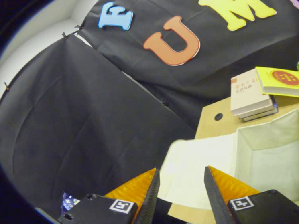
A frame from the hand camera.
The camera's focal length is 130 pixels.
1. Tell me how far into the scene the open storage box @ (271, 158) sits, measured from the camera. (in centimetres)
Roughly 25.0 cm.
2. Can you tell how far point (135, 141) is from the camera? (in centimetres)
Around 83.1 cm.
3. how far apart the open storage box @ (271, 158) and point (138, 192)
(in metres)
Approximately 0.426 m.
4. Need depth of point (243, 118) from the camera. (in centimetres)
That's 45.3 cm.
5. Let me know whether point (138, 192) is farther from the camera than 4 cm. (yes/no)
yes
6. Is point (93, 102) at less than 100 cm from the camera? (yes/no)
yes
